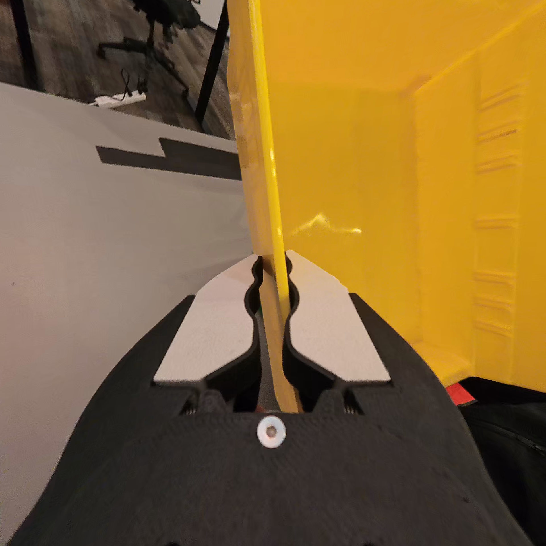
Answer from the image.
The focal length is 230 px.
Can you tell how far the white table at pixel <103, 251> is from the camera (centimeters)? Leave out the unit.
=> 34.7
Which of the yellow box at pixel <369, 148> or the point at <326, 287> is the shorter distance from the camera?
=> point at <326, 287>
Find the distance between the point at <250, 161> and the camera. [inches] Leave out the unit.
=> 5.2
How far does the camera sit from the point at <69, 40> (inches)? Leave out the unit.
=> 67.2
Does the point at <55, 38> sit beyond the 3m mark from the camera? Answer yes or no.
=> No
